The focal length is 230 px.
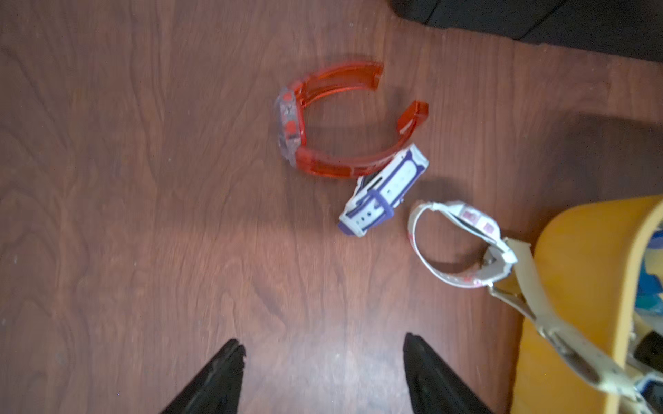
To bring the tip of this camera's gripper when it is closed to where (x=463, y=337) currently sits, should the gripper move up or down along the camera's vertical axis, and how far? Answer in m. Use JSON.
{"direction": "down", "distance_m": 0.042}

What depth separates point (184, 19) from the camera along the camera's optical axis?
0.570 ft

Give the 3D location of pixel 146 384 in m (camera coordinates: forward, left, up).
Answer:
(0.176, 0.138, -0.124)

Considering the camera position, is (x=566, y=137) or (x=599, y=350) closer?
(x=599, y=350)

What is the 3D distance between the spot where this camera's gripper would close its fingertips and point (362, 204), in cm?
7.3

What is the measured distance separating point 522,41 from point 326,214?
193 mm

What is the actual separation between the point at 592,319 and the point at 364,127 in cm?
17.4

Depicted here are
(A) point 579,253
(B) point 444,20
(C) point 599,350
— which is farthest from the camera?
(B) point 444,20

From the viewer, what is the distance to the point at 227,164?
176mm

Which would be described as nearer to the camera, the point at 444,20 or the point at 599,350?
the point at 599,350

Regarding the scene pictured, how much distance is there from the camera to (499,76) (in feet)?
0.585

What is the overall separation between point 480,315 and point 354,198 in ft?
0.446

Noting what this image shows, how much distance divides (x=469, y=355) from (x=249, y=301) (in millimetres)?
174

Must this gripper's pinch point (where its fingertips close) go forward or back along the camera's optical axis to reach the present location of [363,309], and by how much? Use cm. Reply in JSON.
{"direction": "forward", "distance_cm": 8.3}

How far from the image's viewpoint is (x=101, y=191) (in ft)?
0.571

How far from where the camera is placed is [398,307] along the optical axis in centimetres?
17.9

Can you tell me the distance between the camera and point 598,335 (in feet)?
0.409

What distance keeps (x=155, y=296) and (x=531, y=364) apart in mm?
273

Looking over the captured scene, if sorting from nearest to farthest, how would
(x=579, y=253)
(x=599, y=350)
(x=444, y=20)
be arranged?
(x=599, y=350) < (x=579, y=253) < (x=444, y=20)

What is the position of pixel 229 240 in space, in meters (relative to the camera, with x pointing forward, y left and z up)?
(0.176, 0.075, -0.021)

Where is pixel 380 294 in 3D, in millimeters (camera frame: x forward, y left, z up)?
(178, -40, -60)

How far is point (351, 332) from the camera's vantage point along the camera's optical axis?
0.178 metres

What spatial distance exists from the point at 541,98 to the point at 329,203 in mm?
182

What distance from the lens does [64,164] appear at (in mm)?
174

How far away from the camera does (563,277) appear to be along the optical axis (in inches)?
5.79

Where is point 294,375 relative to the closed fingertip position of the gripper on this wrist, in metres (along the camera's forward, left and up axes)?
(0.082, 0.026, -0.068)
